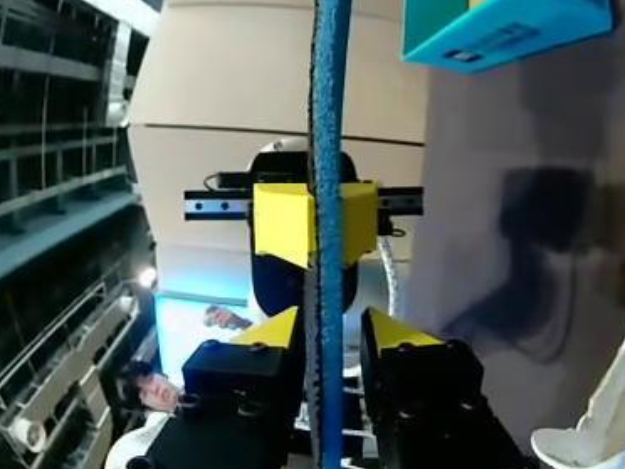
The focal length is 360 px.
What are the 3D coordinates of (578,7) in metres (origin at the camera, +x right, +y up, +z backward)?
(0.262, 0.211, -0.218)

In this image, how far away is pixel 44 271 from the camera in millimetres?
4298

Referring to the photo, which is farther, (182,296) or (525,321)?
(182,296)

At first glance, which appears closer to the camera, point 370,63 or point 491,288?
point 491,288

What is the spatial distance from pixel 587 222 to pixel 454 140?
39.3cm

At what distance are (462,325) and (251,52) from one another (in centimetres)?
150.3

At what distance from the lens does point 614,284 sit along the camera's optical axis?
26.3cm

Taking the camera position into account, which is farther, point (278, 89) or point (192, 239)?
point (192, 239)

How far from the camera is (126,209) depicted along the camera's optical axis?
249.70 inches

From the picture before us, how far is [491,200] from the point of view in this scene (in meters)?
0.525

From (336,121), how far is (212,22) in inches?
72.75

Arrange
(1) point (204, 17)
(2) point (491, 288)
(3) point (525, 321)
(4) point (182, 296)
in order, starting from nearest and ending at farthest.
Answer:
(3) point (525, 321)
(2) point (491, 288)
(1) point (204, 17)
(4) point (182, 296)

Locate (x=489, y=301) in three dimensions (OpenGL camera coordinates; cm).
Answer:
(28.3, -11.8, -51.8)

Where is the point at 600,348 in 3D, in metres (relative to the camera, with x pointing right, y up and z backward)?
(0.299, -0.138, -0.270)

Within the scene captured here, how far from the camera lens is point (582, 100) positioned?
11.76 inches

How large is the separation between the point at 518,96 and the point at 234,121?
1.286m

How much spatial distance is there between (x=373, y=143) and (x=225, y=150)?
0.677 meters

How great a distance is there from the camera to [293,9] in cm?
156.3

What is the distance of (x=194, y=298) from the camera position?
1.953 meters

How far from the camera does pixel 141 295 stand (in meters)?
6.562

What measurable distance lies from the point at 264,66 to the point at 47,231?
473.3 centimetres

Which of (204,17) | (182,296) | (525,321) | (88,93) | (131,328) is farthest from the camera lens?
(131,328)

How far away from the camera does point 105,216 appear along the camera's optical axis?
5583 millimetres
